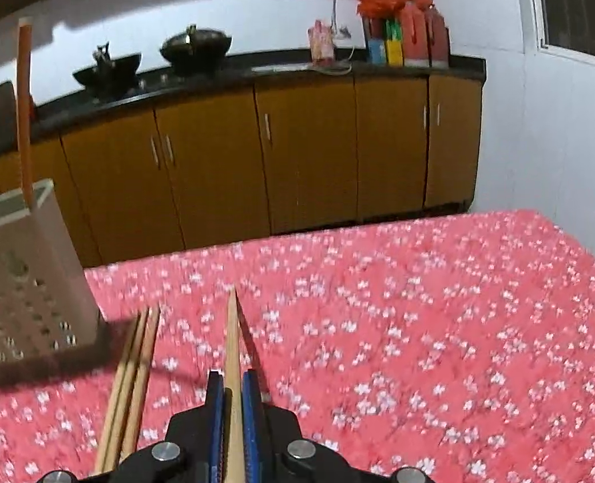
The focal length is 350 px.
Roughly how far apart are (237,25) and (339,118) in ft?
2.598

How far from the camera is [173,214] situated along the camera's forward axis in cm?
137.6

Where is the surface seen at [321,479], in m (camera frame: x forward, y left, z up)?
(0.060, -0.007, -0.047)

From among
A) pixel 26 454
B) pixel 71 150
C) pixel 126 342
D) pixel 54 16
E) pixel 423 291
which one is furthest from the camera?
pixel 54 16

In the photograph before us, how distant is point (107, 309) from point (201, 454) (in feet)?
0.936

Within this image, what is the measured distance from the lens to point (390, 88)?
1.399 m

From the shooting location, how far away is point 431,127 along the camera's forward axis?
153.4 centimetres

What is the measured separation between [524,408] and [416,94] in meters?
1.521

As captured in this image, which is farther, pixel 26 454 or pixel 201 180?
pixel 201 180

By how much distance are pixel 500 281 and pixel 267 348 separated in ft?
0.836

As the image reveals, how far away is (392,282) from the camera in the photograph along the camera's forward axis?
331 mm

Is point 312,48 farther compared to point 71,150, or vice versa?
point 312,48

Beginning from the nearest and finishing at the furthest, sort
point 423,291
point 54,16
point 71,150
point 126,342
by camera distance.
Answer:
point 126,342 < point 423,291 < point 71,150 < point 54,16

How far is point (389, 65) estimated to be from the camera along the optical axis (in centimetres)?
145.8

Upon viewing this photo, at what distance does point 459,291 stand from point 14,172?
1494 mm

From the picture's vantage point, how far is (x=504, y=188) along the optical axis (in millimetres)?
1563

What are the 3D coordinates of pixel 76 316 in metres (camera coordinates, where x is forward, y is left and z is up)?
(0.216, 0.160, -0.052)

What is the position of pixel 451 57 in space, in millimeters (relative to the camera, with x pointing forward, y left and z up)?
(1651, -892, 1041)

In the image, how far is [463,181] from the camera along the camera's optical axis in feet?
5.721

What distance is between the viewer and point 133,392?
0.216 metres

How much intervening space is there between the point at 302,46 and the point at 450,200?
1.130 m

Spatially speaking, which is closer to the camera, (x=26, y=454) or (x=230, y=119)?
(x=26, y=454)

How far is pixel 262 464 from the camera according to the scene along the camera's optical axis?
0.065 metres
